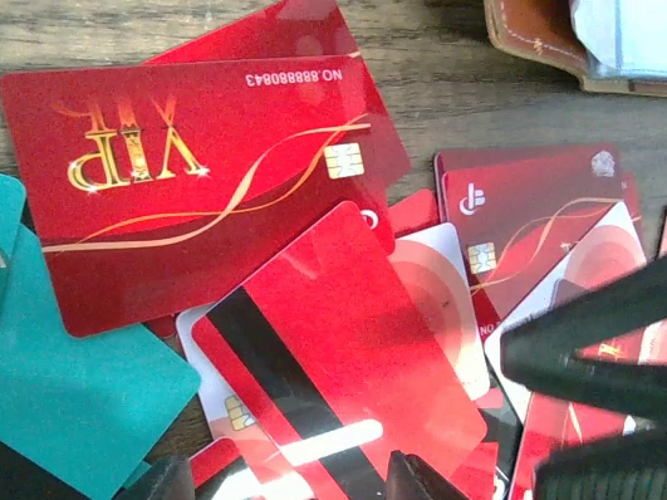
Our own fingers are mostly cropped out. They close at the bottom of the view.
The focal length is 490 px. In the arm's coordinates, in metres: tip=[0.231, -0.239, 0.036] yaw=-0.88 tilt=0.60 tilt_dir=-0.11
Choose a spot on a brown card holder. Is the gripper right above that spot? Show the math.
Brown card holder: at (531, 30)
Spot straight below the gripper: (242, 447)
Offset right in the picture ≈ 0.071 m
Offset up in the picture ≈ 0.103 m
Picture right, in the arm's axes = (cos(yaw), sin(yaw)) = (cos(-0.88), sin(-0.88)) = (0.637, -0.771)
Picture up, in the arm's axes = (-sin(yaw), cos(yaw)) = (0.771, 0.637)
Move = offset right × picture right + offset up × picture up = 0.071 × (0.637, -0.771) + 0.103 × (0.771, 0.637) = (0.125, 0.011) m
Goal = tip + move = (0.231, -0.239) + (0.125, 0.011) = (0.356, -0.228) m
Distance to move = √(0.125² + 0.011²) = 0.125 m
Lined up (within 0.02 m)? 0.125 ≥ 0.02, so no
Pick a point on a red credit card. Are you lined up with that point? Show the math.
Red credit card: at (161, 200)
Spot straight below the gripper: (242, 447)
Offset right in the picture ≈ -0.018 m
Offset up in the picture ≈ 0.058 m
Picture right, in the arm's axes = (cos(yaw), sin(yaw)) = (cos(-0.88), sin(-0.88)) = (0.637, -0.771)
Picture up, in the arm's axes = (-sin(yaw), cos(yaw)) = (0.771, 0.637)
Move = offset right × picture right + offset up × picture up = -0.018 × (0.637, -0.771) + 0.058 × (0.771, 0.637) = (0.033, 0.051) m
Goal = tip + move = (0.231, -0.239) + (0.033, 0.051) = (0.264, -0.188) m
Distance to move = √(0.033² + 0.051²) = 0.061 m
Lined up (within 0.02 m)? 0.061 ≥ 0.02, so no
